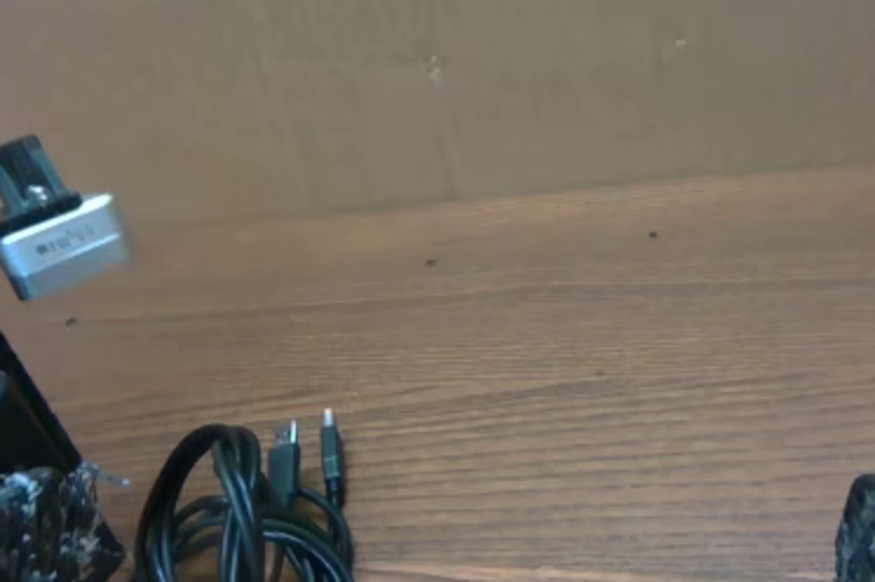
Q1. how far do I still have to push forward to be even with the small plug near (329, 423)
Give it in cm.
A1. 23.6

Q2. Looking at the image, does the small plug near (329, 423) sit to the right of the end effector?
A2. no

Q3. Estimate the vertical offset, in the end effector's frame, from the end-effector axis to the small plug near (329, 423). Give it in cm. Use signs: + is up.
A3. -17.6

